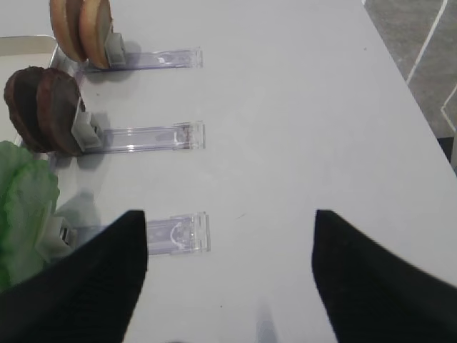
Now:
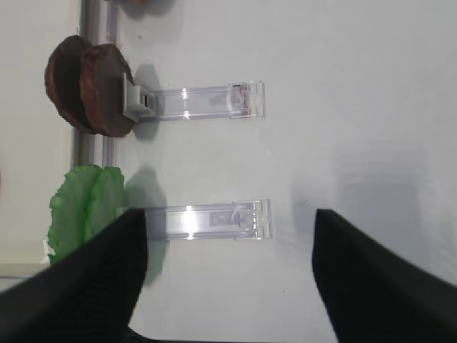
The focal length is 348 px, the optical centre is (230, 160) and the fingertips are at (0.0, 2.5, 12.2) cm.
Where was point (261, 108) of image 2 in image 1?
[202, 142]
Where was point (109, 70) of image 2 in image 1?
[65, 94]
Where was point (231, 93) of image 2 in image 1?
[175, 131]
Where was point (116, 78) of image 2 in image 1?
[70, 104]
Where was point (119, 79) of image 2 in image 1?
[73, 107]
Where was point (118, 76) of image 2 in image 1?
[73, 104]
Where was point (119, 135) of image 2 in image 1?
[66, 150]
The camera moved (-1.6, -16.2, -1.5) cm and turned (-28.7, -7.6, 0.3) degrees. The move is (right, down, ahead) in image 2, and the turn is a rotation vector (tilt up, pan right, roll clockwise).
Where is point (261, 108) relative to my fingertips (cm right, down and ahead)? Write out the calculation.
Same point in image 1: (202, 142)
Lens distortion: small
With the camera's turn undone = (202, 142) rotated by (28.7, 7.6, -0.3) degrees = (248, -55)
Disparity in y = -55 − 108 = -163 px
Pixels from centre = -55 − 160 = -215 px
Depth = (focal length × move down − pixels from centre × move ahead) ÷ disparity = (348 × (-16.2) − (-215) × (-1.5)) ÷ (-163) = (-5637.6 − 322.5) ÷ (-163) = -5960.1 ÷ (-163) = 36.6 cm
Right of the camera = (x − centre x) × depth ÷ focal length = (261 − 230) × 36.6 ÷ 348 = 3.3 cm
Down from the camera = (y − centre y) × depth ÷ focal length = (108 − 160) × 36.6 ÷ 348 = -5.5 cm
From the fingertips = (right, down, depth) − fingertips = (3.3, -5.5, 36.6) − (0.0, 2.5, 12.2) = (3.3, -8.0, 24.4) cm
Between the fingers? no
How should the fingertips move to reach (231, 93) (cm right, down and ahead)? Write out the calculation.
Same point in image 1: (175, 131)
Lens distortion: small
With the camera's turn undone = (175, 131) rotated by (28.7, 7.6, -0.3) degrees = (216, -68)
Disparity in y = -68 − 93 = -161 px
Pixels from centre = -68 − 160 = -228 px
Depth = (focal length × move down − pixels from centre × move ahead) ÷ disparity = (348 × (-16.2) − (-228) × (-1.5)) ÷ (-161) = (-5637.6 − 342) ÷ (-161) = -5979.6 ÷ (-161) = 37.1 cm
Right of the camera = (x − centre x) × depth ÷ focal length = (231 − 230) × 37.1 ÷ 348 = 0.1 cm
Down from the camera = (y − centre y) × depth ÷ focal length = (93 − 160) × 37.1 ÷ 348 = -7.1 cm
From the fingertips = (right, down, depth) − fingertips = (0.1, -7.1, 37.1) − (0.0, 2.5, 12.2) = (0.1, -9.6, 24.9) cm
Between the fingers? no
